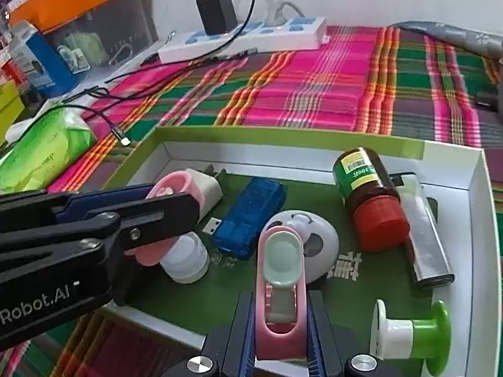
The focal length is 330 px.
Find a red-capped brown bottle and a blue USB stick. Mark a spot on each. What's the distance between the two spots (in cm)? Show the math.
Red-capped brown bottle: pixel (367, 191), depth: about 16.5 cm
Blue USB stick: pixel (250, 215), depth: about 19.0 cm
Difference across the image: about 6.3 cm
Depth difference = 19.0 - 16.5 = 2.5 cm
Distance = sqrt(difference across the image^2 + depth difference^2) = sqrt(6.3^2 + 2.5^2) = 6.8 cm
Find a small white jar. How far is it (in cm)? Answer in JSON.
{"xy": [186, 261], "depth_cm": 17.5}
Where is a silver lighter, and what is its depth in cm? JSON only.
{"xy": [426, 242], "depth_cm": 16.1}
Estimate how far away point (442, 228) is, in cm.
17.7
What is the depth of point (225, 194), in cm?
22.8
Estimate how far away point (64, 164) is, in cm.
30.0
